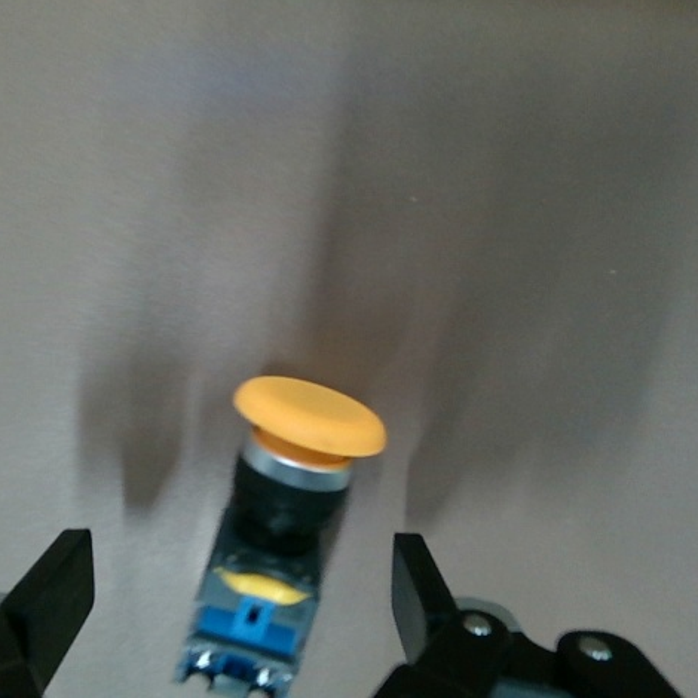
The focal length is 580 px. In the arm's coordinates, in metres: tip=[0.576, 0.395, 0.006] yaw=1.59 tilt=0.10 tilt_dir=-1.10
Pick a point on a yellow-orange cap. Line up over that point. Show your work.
Yellow-orange cap: at (306, 415)
Going straight down, the gripper lands at: (248, 553)
Gap right in the image ≈ 0.018 m
Gap up in the image ≈ 0.047 m
Image right, in the arm's axes = (cos(yaw), sin(yaw)) = (cos(1.59), sin(1.59)) = (-0.019, 1.000)
Image up, in the arm's axes = (-sin(yaw), cos(yaw)) = (-1.000, -0.019)
Move = gap right · image right + gap up · image up = 0.018 · (-0.019, 1.000) + 0.047 · (-1.000, -0.019) = (-0.047, 0.017) m
Goal = tip + move = (0.576, 0.395) + (-0.047, 0.017) = (0.529, 0.412) m
Distance to move = √((-0.047)² + 0.017²) = 0.050 m
Lined up before the move (within 0.02 m)? 0.050 ≥ 0.02, so no
